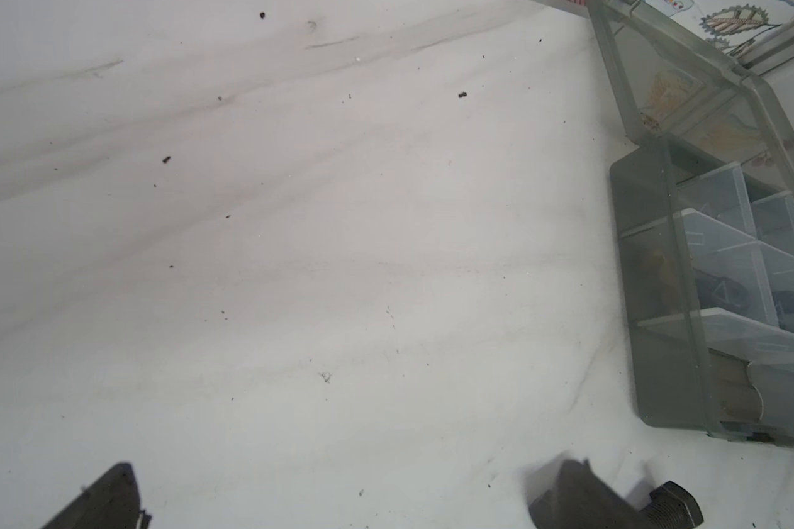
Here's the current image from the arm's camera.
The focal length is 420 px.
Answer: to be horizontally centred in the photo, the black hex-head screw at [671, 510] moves left.
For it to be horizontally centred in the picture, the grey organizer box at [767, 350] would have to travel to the left.
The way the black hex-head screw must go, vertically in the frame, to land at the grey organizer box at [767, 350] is up.
